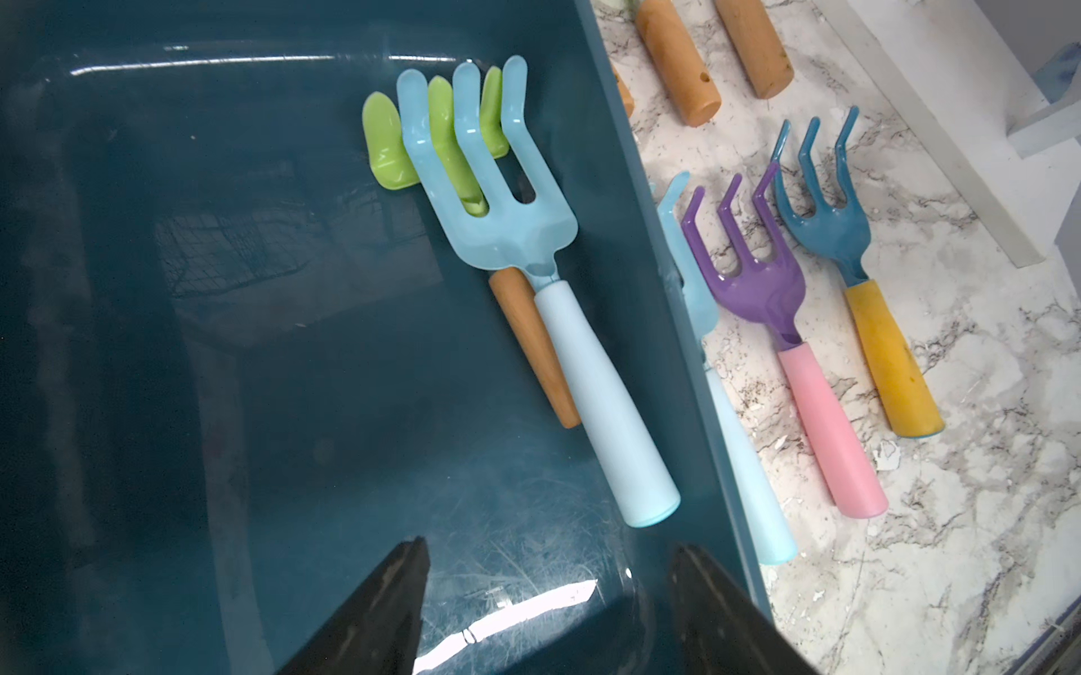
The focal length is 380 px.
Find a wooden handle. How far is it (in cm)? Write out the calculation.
Position in the image: (512, 289)
Edge pixels: (502, 269), (579, 424)
Span in the image = √((579 - 502)² + (424 - 269)²) = 173 px
Actual span ≈ 7.8 cm
Depth = focal length × actual span / span in the image = 380 × 7.8 / 173 = 17.1 cm
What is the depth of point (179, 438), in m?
0.154
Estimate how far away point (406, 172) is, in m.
0.185
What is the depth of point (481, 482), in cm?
18.4
